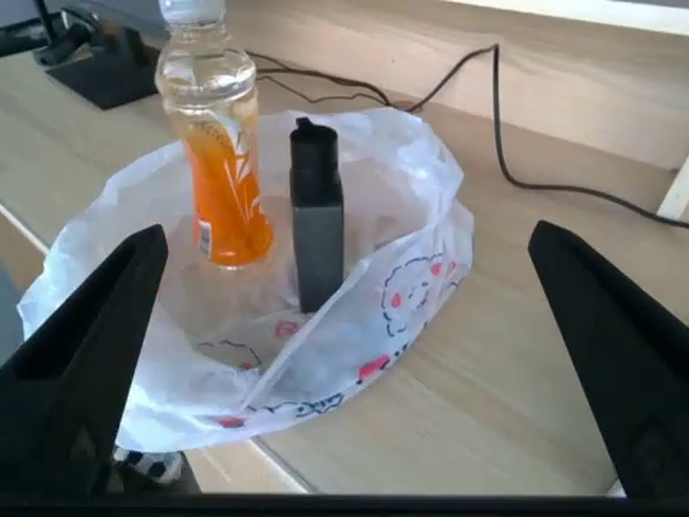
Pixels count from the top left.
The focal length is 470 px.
- distance from the white plastic shopping bag seen at (348, 338) to the dark pump bottle seen at (317, 216) (centimeters): 8.1
- greater camera distance (point (158, 190), the dark pump bottle seen at (317, 216)): point (158, 190)
- point (340, 137) distance from viewpoint (centimeters): 42.2
